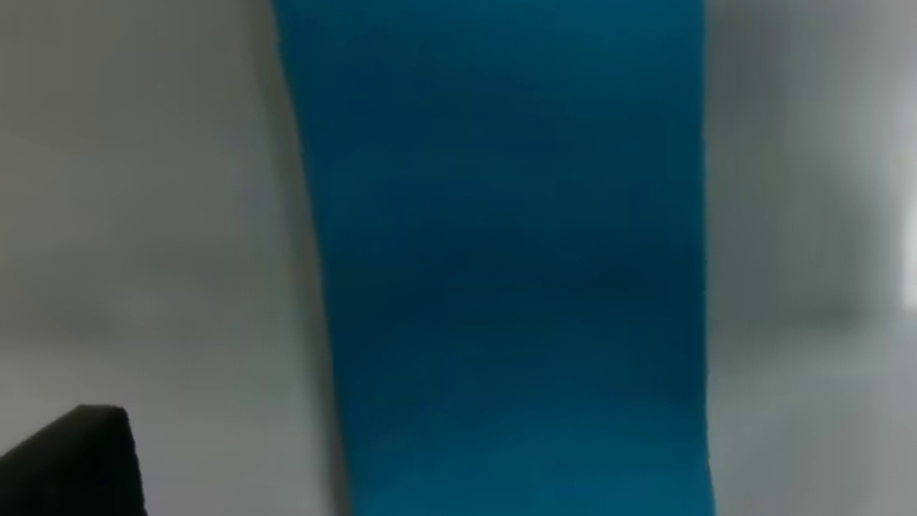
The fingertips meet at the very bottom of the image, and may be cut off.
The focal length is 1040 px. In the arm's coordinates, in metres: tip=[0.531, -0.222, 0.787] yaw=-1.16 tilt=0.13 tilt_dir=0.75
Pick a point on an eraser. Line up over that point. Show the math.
Eraser: at (504, 252)
Where the gripper would land: (592, 445)
Offset right in the picture ≈ -0.010 m
Offset up in the picture ≈ 0.026 m
Picture right, in the arm's axes = (cos(yaw), sin(yaw)) = (cos(-1.16), sin(-1.16)) = (0.399, -0.917)
Picture up, in the arm's axes = (-sin(yaw), cos(yaw)) = (0.917, 0.399)
Move = offset right × picture right + offset up × picture up = -0.010 × (0.399, -0.917) + 0.026 × (0.917, 0.399) = (0.020, 0.020) m
New position = tip + move = (0.531, -0.222) + (0.020, 0.020) = (0.551, -0.202) m
Distance to move = √(0.020² + 0.020²) = 0.028 m
Lined up already (within 0.02 m)? 0.028 ≥ 0.02, so no
